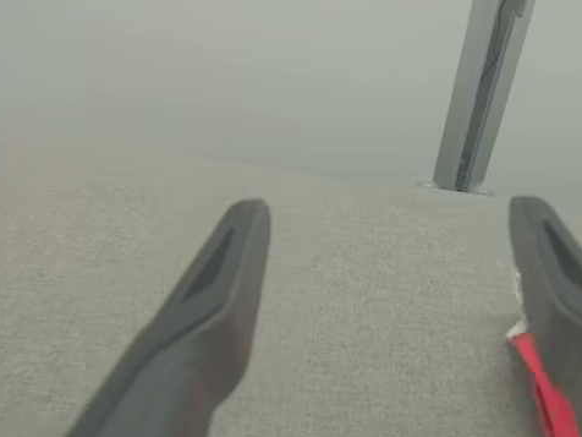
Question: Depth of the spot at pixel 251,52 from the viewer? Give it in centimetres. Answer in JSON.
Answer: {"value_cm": 69.5}

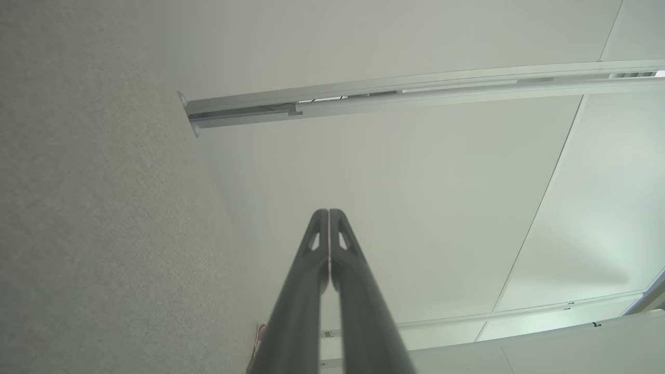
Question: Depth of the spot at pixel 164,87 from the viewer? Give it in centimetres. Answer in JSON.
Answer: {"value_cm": 28.0}

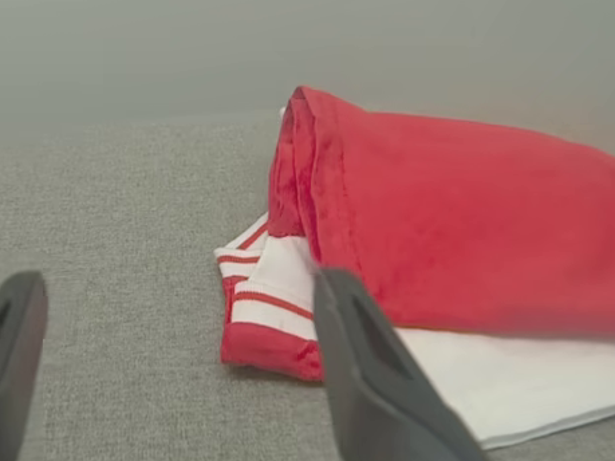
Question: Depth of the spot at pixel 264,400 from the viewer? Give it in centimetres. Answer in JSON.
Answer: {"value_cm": 21.3}

